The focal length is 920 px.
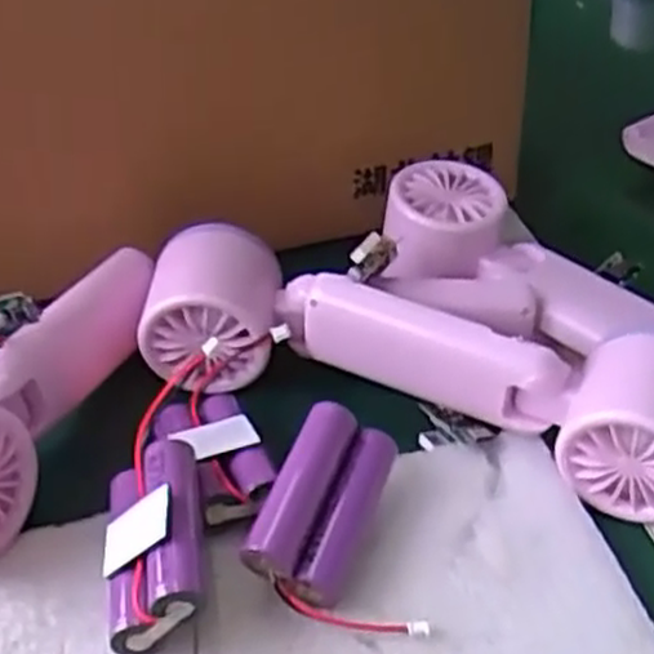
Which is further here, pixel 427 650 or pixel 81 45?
pixel 81 45

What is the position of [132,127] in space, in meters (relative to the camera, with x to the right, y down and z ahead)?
(-0.128, -0.131, 0.620)

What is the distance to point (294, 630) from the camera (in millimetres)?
299

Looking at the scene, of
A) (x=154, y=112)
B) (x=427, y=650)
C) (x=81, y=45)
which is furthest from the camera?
(x=154, y=112)

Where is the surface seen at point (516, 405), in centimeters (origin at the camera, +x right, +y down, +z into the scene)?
(7.4, 3.1, 35.4)

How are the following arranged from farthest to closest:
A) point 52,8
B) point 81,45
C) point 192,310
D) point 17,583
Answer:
point 81,45 > point 52,8 > point 192,310 > point 17,583

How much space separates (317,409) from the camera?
1.099 ft

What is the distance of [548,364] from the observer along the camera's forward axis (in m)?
0.341

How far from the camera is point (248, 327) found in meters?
0.383

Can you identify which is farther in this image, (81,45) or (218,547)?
(81,45)

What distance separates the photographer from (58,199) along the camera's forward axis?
0.713 meters

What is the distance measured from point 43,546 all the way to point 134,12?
26.1 cm

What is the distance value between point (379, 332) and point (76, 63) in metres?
0.277

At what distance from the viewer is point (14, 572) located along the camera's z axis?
32.7cm

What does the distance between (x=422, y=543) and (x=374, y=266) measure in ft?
0.392

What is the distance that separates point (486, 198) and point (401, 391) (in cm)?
10.8

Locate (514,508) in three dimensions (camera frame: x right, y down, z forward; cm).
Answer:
(6.8, 6.6, 33.3)

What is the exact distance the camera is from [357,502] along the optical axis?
0.324 m

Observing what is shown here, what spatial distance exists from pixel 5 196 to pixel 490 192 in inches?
16.79

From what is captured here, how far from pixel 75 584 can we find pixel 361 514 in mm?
99

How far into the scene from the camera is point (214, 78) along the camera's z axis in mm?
563

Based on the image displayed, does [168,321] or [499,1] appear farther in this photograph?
[499,1]

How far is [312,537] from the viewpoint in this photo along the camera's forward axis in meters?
0.310
